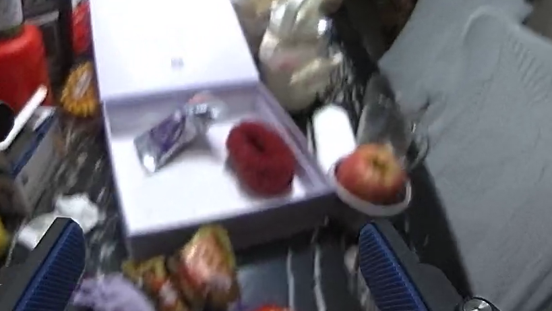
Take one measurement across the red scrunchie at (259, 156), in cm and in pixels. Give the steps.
True span ≈ 7.2 cm
Edge pixels: (234, 175), (286, 143)
Span in the image = √((286 - 234)² + (175 - 143)²) = 61 px
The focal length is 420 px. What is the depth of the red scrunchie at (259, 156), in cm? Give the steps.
Distance = focal length · true span / span in the image = 420 · 7.2 / 61 = 49.6 cm
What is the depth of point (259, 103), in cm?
58.8
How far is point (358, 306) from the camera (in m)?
0.365
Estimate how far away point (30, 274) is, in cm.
9.1
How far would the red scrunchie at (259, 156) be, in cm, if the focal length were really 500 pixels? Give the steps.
Distance = focal length · true span / span in the image = 500 · 7.2 / 61 = 59.0 cm
